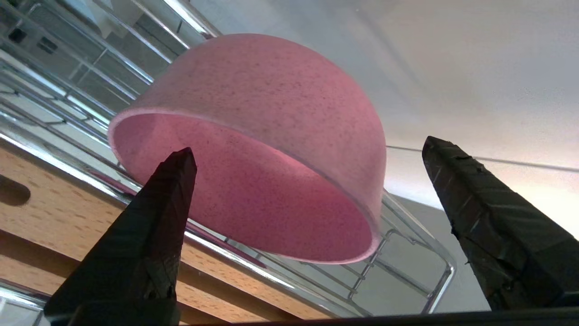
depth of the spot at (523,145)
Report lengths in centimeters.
I'd say 25.0 cm.
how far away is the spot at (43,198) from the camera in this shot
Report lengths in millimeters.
114 mm or so.
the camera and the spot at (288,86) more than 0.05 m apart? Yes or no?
yes
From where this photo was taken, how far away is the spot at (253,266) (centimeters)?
15.8 cm or so.
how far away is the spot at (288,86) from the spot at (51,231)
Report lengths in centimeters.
~11.0 cm
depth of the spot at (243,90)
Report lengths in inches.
About 3.4 in.
